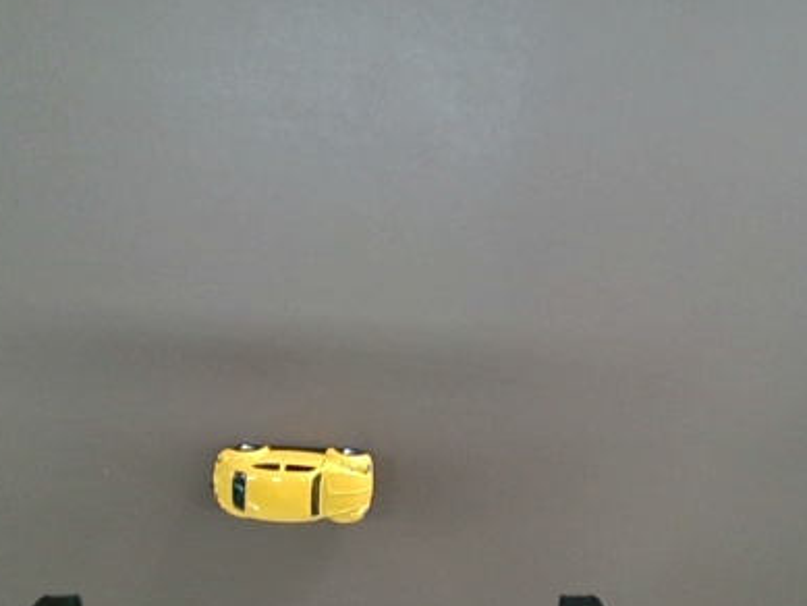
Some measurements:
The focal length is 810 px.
The yellow beetle car width?
Answer: ~4.6 cm.
How long is the yellow beetle car from one end to the other?
Answer: ~10.4 cm.
